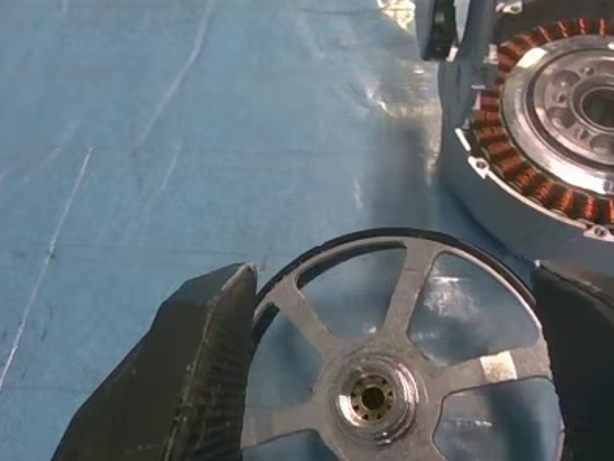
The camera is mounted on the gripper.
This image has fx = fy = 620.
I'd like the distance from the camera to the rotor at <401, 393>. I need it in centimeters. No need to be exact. ~14 cm
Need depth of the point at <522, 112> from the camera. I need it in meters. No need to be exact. ~0.17 m
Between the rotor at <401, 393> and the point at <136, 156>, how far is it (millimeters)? ~123 mm
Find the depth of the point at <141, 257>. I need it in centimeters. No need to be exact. ~19 cm
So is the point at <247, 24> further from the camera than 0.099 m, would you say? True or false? true
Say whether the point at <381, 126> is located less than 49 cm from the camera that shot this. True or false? true
